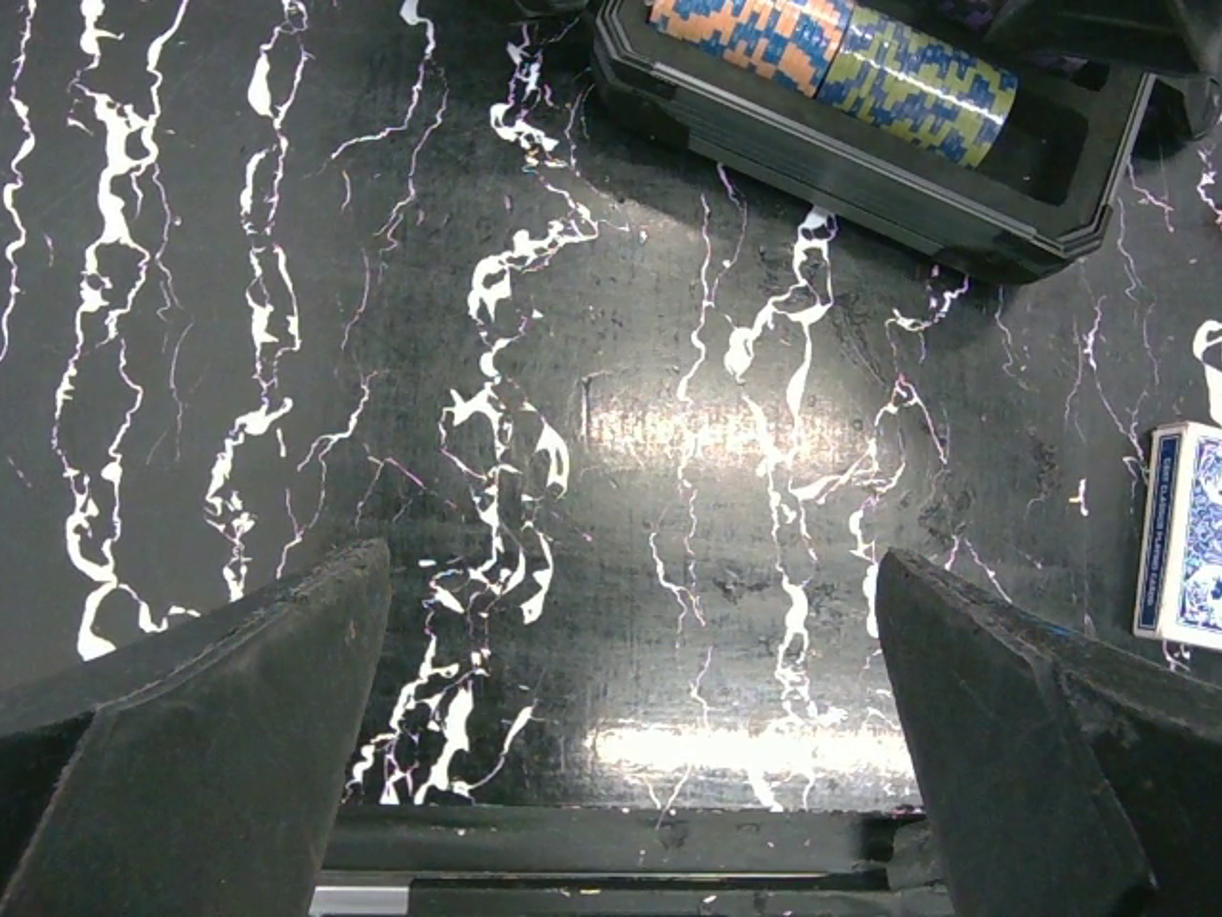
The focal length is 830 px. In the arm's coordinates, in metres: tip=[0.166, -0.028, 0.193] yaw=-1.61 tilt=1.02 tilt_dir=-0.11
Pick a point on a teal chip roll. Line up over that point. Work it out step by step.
Teal chip roll: at (917, 86)
Going straight down, the gripper lands at: (584, 576)
Error right in the picture: about 0.114 m
Error up in the picture: about 0.174 m
Picture right, in the arm's axes = (cos(yaw), sin(yaw)) = (cos(-1.61), sin(-1.61)) = (-0.039, -0.999)
Picture up, in the arm's axes = (-sin(yaw), cos(yaw)) = (0.999, -0.039)
Move = error right * picture right + error up * picture up = 0.114 * (-0.039, -0.999) + 0.174 * (0.999, -0.039) = (0.169, -0.121) m
Target = tip + move = (0.166, -0.028) + (0.169, -0.121) = (0.335, -0.149) m
Length of the move = sqrt(0.169^2 + (-0.121)^2) = 0.208 m
Already lined up (within 0.02 m)? 0.208 >= 0.02, so no
